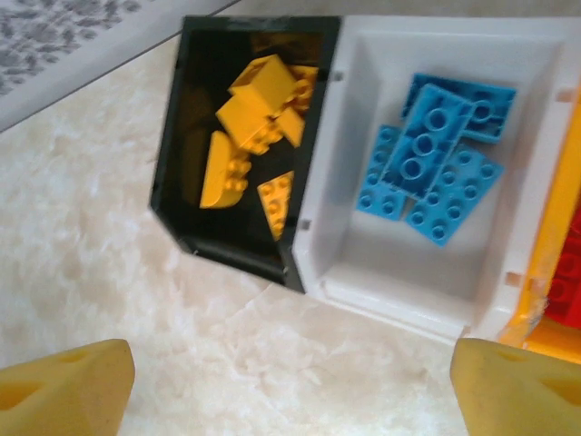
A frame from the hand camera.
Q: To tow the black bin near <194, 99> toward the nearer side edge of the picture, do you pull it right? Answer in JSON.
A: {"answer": "no"}
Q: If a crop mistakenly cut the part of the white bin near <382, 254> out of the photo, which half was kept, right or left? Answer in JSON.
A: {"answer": "left"}
